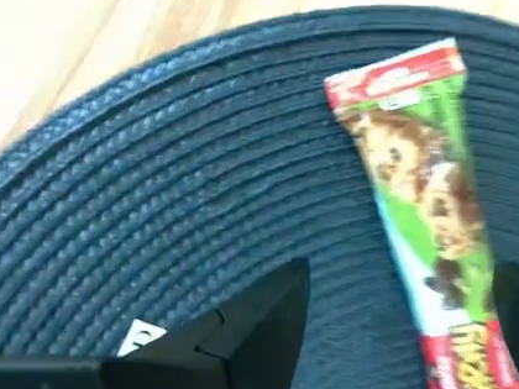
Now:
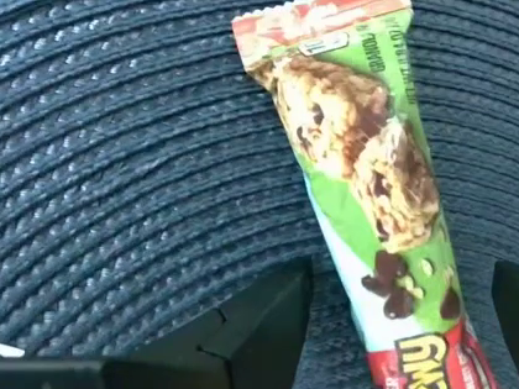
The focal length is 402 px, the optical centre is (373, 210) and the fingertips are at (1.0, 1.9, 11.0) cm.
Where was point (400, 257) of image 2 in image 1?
[455, 262]
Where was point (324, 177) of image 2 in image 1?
[397, 201]
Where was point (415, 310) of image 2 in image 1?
[464, 304]
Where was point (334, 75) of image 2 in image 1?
[407, 126]
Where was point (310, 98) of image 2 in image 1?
[389, 142]
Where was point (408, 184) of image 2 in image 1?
[462, 208]
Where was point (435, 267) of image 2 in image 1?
[480, 271]
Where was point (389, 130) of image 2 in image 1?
[449, 167]
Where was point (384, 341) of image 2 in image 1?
[440, 327]
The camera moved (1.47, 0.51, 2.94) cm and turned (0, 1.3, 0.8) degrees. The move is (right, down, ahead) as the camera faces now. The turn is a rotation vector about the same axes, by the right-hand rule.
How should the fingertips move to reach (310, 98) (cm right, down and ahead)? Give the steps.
In image 1: (389, 142)
Lens distortion: small
With the camera's turn undone = (389, 142) rotated by (0, -1.3, -0.8) degrees = (379, 142)
Disparity in x = 379 − 310 = 69 px
Pixels from centre = 379 − 373 = 6 px
Depth = (focal length × move right − pixels from centre × move ahead) ÷ disparity = (402 × 1.47 − 6 × 2.94) ÷ 69 = (590.94 − 17.64) ÷ 69 = 573.3 ÷ 69 = 8.3 cm
Right of the camera = (x − centre x) × depth ÷ focal length = (310 − 373) × 8.3 ÷ 402 = -1.3 cm
Down from the camera = (y − centre y) × depth ÷ focal length = (98 − 210) × 8.3 ÷ 402 = -2.3 cm
From the fingertips = (right, down, depth) − fingertips = (-1.3, -2.3, 8.3) − (1.0, 1.9, 11.0) = (-2.3, -4.2, -2.7) cm
Would the fingertips close on that exact spot? no
